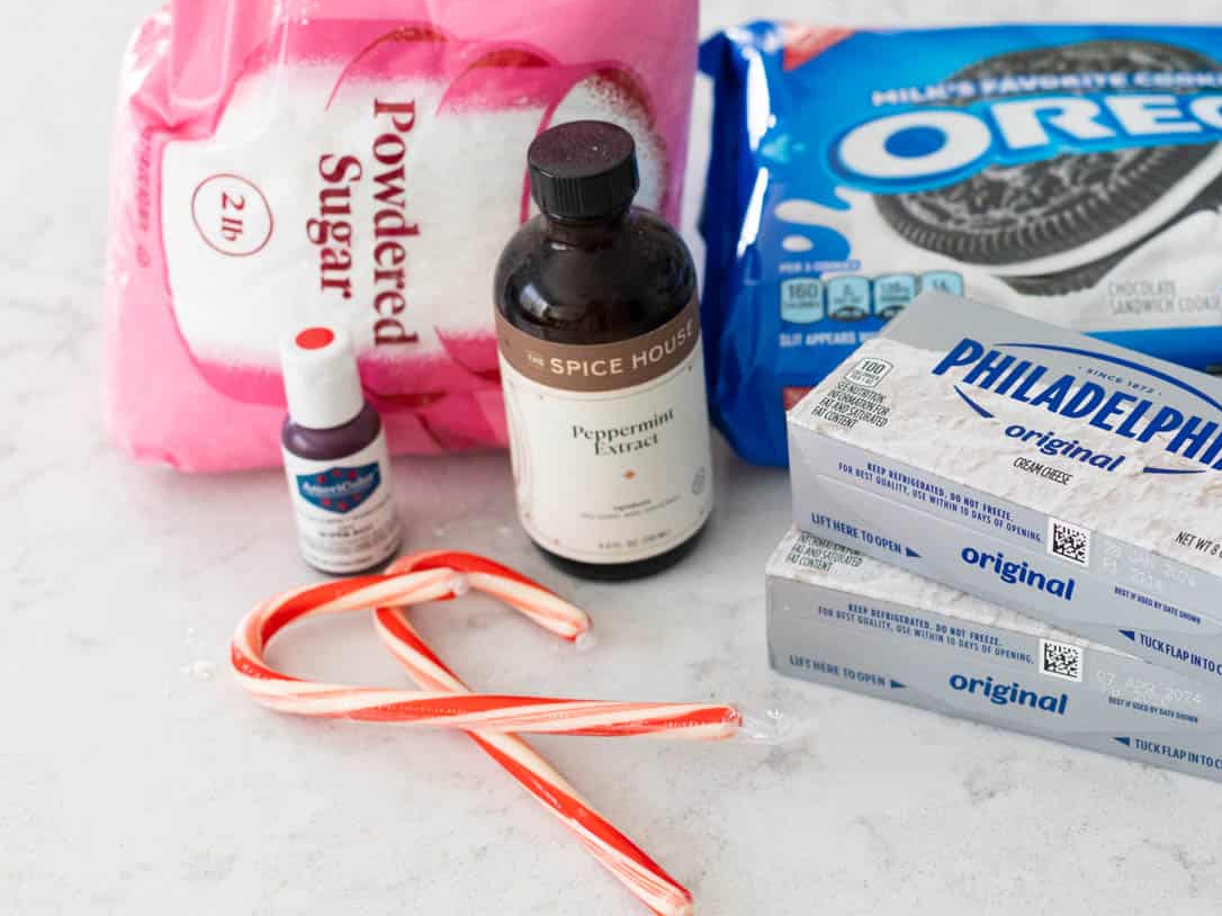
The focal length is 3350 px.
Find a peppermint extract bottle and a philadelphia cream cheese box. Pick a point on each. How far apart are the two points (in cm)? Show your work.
Peppermint extract bottle: at (602, 364), depth ≈ 76.1 cm
Philadelphia cream cheese box: at (1088, 487), depth ≈ 73.6 cm
Gap across the image ≈ 11.3 cm
Depth gap = 76.1 - 73.6 = 2.5 cm
Total distance = √(gap across the image² + depth gap²) = √(11.3² + 2.5²) = 11.6 cm
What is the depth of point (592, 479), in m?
0.783
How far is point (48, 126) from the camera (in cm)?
95.9
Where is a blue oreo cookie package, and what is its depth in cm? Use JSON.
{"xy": [1062, 206], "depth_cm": 86.1}
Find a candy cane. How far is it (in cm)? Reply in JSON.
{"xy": [448, 702], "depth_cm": 75.7}
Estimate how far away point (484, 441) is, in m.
0.841
